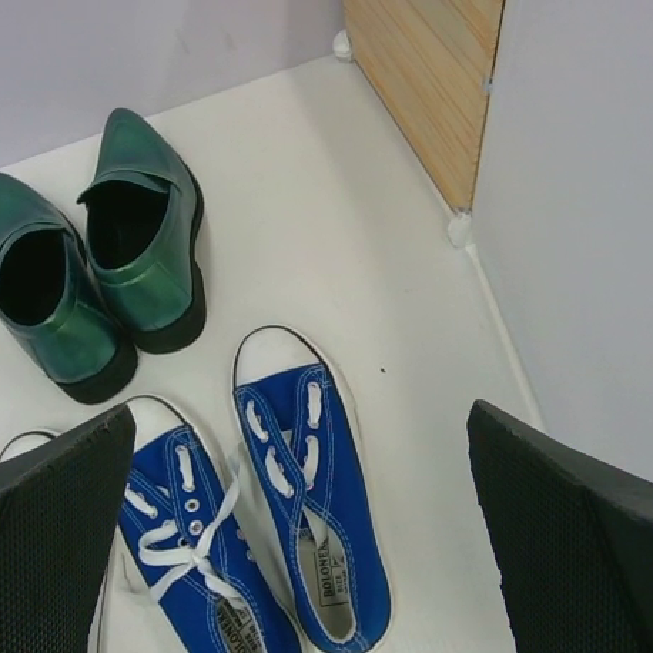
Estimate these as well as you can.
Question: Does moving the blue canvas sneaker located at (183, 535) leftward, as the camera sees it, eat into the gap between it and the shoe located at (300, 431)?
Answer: no

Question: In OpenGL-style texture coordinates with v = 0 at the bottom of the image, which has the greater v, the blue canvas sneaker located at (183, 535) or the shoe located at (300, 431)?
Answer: the shoe

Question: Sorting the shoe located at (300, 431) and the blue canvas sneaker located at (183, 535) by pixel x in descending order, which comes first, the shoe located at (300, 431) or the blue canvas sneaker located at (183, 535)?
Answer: the shoe

